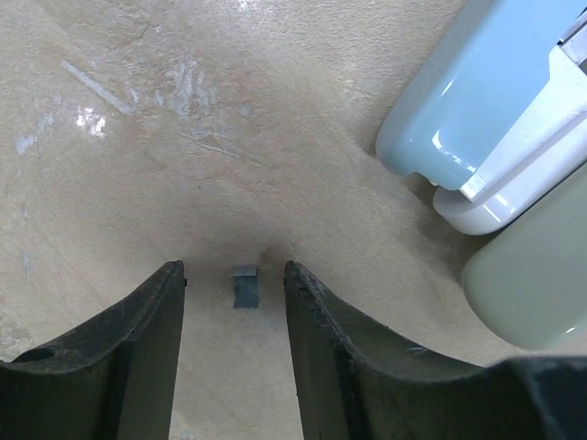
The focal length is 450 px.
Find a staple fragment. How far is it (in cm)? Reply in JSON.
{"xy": [245, 286], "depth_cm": 15.4}
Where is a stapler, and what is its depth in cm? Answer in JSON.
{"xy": [503, 109], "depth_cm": 10.3}
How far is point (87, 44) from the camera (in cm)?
13.6
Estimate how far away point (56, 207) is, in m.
0.154
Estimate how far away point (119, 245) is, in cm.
15.6
